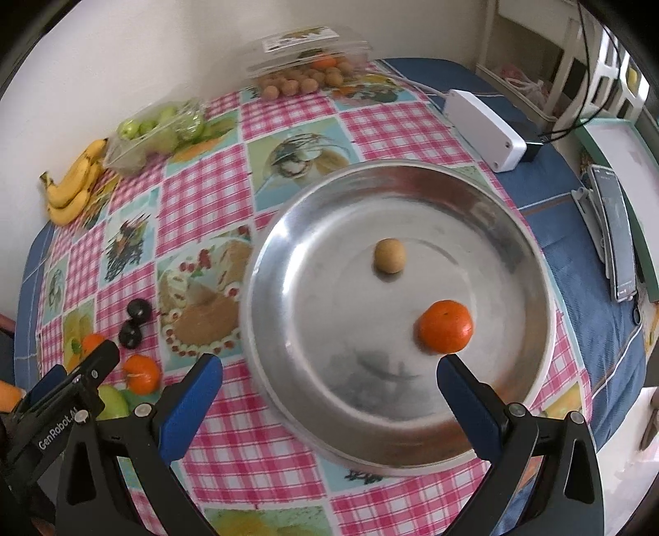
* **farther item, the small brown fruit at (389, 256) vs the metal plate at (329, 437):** the small brown fruit
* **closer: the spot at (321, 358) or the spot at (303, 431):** the spot at (303, 431)
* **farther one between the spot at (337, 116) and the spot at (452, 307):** the spot at (337, 116)
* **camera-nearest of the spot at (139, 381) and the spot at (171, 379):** the spot at (139, 381)
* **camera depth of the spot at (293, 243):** 0.192 m
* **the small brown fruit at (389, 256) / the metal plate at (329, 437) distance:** 0.126 m
